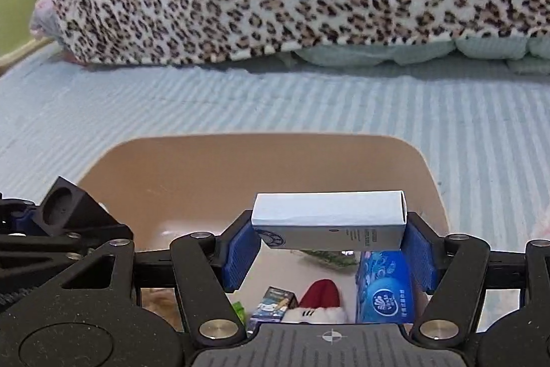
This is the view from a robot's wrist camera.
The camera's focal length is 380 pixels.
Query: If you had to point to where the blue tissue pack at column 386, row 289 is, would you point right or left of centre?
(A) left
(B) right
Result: (B) right
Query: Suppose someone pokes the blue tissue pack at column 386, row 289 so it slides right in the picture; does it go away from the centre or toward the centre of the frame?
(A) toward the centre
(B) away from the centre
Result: (B) away from the centre
